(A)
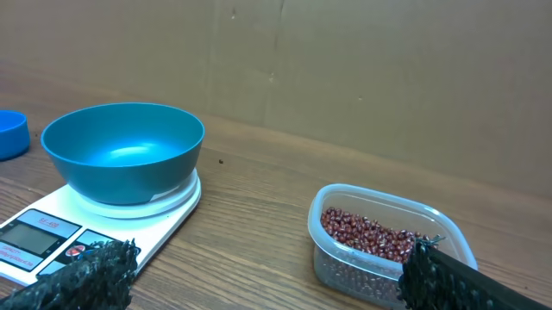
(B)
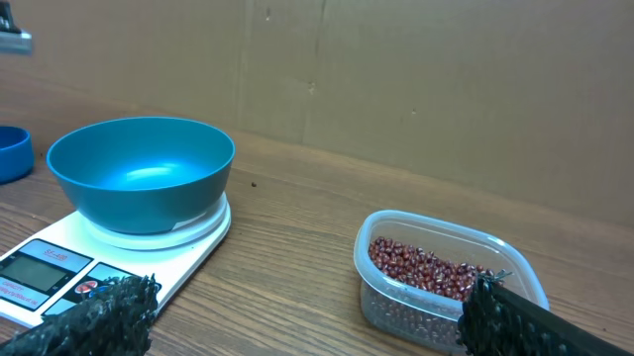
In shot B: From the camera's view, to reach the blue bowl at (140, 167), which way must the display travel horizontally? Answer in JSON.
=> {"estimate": "right"}
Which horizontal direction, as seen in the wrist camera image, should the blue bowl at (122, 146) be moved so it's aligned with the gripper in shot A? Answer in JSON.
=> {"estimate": "right"}
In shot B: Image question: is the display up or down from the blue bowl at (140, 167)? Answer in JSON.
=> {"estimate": "down"}
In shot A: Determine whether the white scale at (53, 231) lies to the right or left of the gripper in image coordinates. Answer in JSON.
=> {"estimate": "left"}
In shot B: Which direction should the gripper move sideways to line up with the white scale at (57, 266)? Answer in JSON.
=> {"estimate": "left"}
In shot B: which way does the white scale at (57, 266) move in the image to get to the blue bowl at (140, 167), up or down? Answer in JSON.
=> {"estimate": "up"}
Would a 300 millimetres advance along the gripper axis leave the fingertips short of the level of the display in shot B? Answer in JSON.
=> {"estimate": false}
